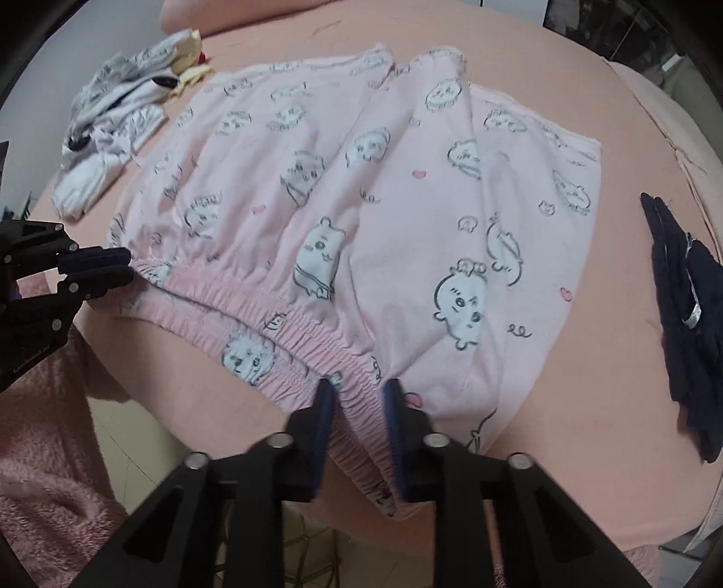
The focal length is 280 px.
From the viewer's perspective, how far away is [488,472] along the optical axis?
2.54 inches

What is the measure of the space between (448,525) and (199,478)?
0.065m

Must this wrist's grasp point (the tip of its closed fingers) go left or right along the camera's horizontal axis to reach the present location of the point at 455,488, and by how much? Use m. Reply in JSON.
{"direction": "right", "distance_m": 0.023}

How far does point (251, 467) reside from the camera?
0.065 meters

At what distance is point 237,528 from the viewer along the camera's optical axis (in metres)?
0.042

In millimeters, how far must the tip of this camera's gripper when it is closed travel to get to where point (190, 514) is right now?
96

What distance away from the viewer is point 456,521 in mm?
47

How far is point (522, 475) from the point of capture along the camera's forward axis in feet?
0.196

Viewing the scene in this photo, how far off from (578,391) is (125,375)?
0.333 meters

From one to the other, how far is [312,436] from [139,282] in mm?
197

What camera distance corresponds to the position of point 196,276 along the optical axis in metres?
0.169

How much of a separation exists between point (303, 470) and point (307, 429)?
1.9 cm

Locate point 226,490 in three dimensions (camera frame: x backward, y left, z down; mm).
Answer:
(-60, 38, 52)

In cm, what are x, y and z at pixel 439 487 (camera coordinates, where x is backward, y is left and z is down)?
(-6.3, -2.2, 5.0)

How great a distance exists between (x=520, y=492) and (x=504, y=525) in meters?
0.011

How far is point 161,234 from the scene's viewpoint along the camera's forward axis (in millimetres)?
184

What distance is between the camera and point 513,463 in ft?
0.214

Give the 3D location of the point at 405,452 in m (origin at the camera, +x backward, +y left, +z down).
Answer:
(-0.077, -0.014, 0.045)

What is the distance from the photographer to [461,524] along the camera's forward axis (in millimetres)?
45
